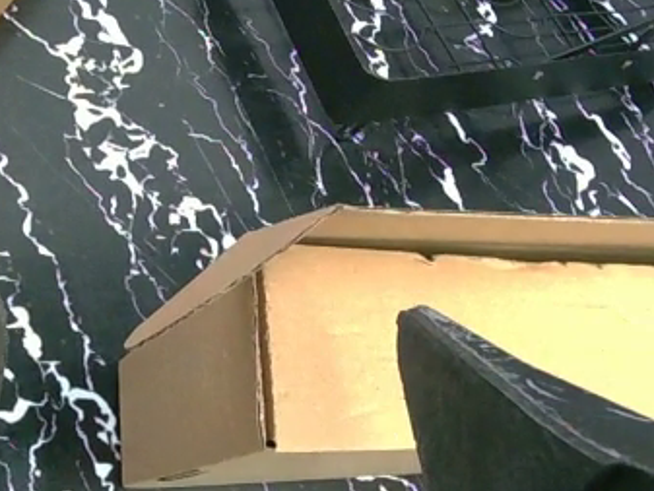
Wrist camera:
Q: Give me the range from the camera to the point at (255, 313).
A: approx. 21.6 cm
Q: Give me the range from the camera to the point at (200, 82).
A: approx. 48.1 cm
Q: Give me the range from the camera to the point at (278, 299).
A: approx. 21.8 cm
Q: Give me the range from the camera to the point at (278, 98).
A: approx. 50.4 cm
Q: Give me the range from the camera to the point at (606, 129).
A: approx. 63.8 cm
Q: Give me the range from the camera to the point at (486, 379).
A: approx. 11.4 cm
